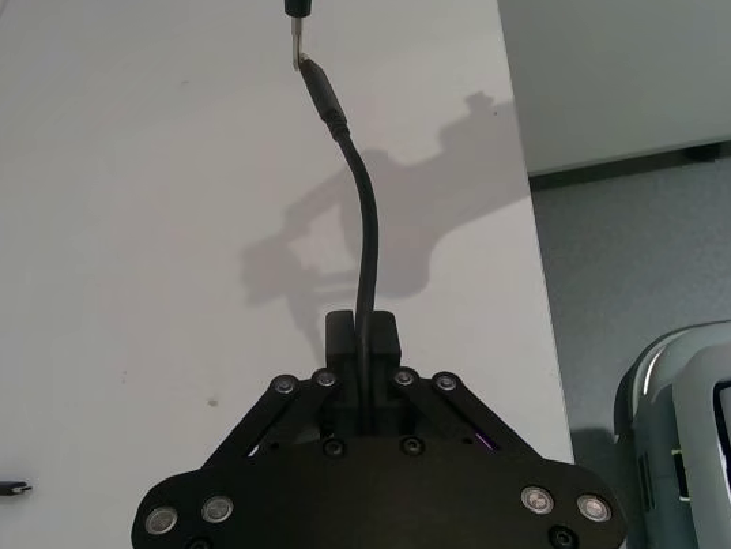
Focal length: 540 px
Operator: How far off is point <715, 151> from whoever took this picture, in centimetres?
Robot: Approx. 110.2 cm
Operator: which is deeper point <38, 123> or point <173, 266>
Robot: Point <38, 123>
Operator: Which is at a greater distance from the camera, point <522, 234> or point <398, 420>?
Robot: Point <522, 234>
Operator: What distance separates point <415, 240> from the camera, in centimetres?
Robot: Approx. 30.3 cm
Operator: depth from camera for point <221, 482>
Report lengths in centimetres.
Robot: Approx. 11.0 cm
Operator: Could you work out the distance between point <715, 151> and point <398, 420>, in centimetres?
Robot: Approx. 121.2 cm
